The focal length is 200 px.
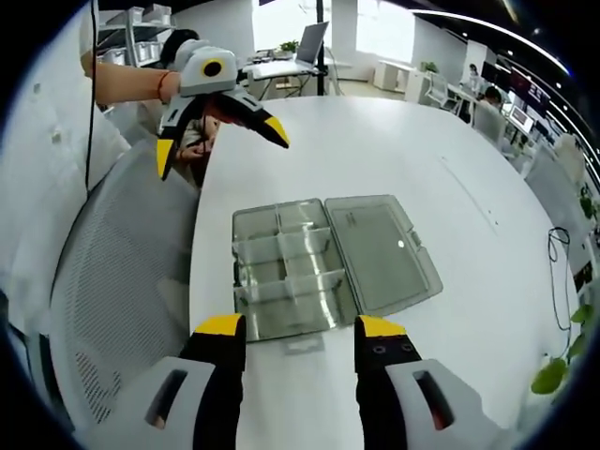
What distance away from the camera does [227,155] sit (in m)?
0.41

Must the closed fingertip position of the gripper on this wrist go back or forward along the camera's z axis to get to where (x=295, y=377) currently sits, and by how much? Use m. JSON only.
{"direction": "forward", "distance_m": 0.042}

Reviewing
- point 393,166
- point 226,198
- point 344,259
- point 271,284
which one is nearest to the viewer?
point 271,284

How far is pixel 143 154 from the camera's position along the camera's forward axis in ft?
0.73

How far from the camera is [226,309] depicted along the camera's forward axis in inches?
8.35

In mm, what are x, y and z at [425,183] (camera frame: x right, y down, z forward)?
(256, -96, 344)

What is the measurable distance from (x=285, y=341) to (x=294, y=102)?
2.361ft

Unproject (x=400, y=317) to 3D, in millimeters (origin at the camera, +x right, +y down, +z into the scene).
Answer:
(120, 106, 201)

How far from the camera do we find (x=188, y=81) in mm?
157

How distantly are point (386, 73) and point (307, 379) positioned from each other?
4917mm

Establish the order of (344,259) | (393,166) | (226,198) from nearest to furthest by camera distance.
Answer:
1. (344,259)
2. (226,198)
3. (393,166)

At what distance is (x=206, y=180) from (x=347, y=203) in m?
0.27

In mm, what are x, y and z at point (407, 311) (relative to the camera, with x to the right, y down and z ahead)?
(131, 101, 204)

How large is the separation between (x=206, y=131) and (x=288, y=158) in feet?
2.25

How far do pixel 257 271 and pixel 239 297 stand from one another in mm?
59

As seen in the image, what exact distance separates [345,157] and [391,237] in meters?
0.22

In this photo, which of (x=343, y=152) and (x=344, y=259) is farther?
(x=343, y=152)

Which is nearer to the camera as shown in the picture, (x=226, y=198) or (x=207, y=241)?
(x=207, y=241)

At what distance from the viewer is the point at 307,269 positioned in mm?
242

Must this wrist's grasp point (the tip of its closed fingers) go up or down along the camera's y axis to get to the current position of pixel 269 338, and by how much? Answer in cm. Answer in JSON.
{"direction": "down", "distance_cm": 5.7}

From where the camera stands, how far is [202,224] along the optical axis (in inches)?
11.40

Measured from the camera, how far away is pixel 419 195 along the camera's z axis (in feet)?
1.05

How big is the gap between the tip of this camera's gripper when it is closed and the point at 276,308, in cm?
9.8

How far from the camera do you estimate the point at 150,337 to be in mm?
159

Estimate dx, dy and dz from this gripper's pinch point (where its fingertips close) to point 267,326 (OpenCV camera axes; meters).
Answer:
(-0.041, 0.046, 0.075)

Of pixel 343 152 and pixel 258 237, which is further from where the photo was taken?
pixel 343 152

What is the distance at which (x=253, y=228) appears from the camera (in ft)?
0.86
